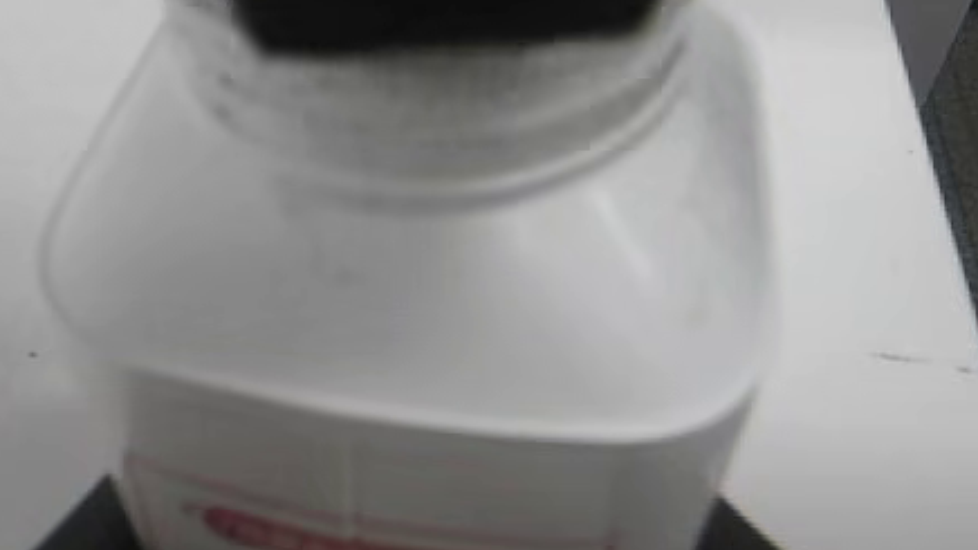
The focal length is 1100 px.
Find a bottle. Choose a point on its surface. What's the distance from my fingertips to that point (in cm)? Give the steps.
Where the fingertips would meet: pixel (399, 547), depth ≈ 12.0 cm
Bottle: pixel (443, 492), depth ≈ 7.8 cm
Ahead = object depth - fingertip depth = 7.8 - 12.0 = -4.2 cm
Right of the fingertips ≈ 0.2 cm
Down from the fingertips ≈ -1.6 cm
Straight-line distance = √(ahead² + right² + down²) = √((-4.2)² + 0.2² + (-1.6)²) = 4.5 cm
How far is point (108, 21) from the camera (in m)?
0.244
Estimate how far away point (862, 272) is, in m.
0.196
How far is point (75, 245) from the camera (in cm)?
19.8
